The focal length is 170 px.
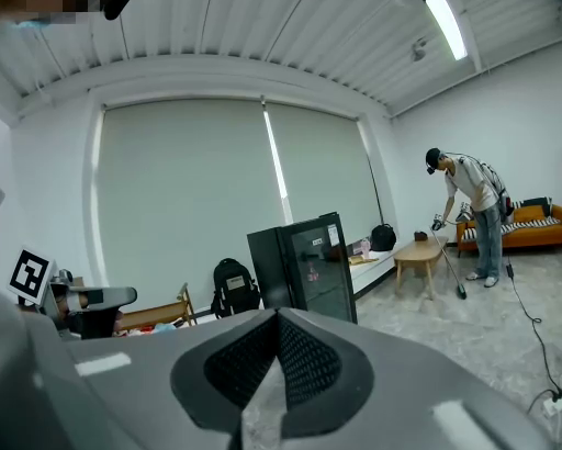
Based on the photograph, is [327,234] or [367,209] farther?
[367,209]

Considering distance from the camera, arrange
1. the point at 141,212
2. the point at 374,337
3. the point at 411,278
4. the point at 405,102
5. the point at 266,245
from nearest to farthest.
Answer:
the point at 374,337
the point at 266,245
the point at 141,212
the point at 411,278
the point at 405,102

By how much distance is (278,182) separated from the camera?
173.1 cm

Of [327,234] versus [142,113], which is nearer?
[327,234]

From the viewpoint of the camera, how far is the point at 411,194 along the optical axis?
2.662 metres

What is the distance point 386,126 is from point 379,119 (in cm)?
23.8

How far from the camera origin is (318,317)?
9.1 centimetres

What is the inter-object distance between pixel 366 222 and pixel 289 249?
202.5 cm

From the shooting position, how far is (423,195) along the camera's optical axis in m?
2.533

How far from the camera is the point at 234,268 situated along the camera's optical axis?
127.0cm

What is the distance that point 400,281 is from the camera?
5.647 ft

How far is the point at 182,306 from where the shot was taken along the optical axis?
2.790 ft

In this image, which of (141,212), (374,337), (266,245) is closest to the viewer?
(374,337)

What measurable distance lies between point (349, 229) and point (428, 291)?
126.1cm

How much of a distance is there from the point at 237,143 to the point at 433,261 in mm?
2362

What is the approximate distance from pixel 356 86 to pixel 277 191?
7.391 feet

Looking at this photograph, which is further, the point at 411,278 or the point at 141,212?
the point at 411,278

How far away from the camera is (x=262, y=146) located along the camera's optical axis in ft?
5.570

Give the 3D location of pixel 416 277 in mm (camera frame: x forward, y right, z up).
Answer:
(1965, 1972, -747)

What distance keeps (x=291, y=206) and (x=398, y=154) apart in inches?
101.76

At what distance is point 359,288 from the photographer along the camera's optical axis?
187.5 cm

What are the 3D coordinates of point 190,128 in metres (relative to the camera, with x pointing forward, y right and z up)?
(1.367, -0.871, 0.934)

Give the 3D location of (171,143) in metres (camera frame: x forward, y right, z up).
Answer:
(1.280, -0.999, 0.757)
